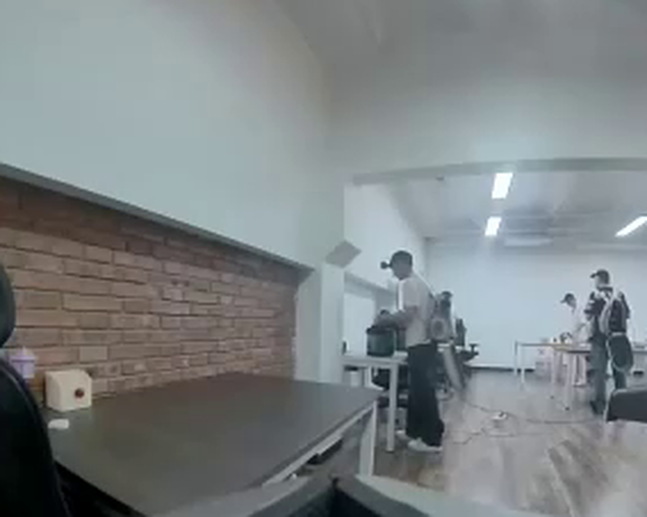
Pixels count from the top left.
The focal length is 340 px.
What's the depth of the spot at (459, 427) in this frame?
=> 3.03 m
What depth does the camera see the spot at (297, 231) at?
=> 2.27 m
need distance the spot at (297, 231) to the spot at (550, 99)
=> 2.07 m
What's the z-distance of the spot at (572, 479) from the camera?
=> 1.73 m
Which is closer to the camera if you compare the spot at (611, 251) and the spot at (440, 474)?
=> the spot at (440, 474)
Now determine: the spot at (550, 99) or the spot at (641, 308), which is farther from the camera?
=> the spot at (641, 308)
distance the spot at (641, 308) and the spot at (611, 251)
=> 1.06 m
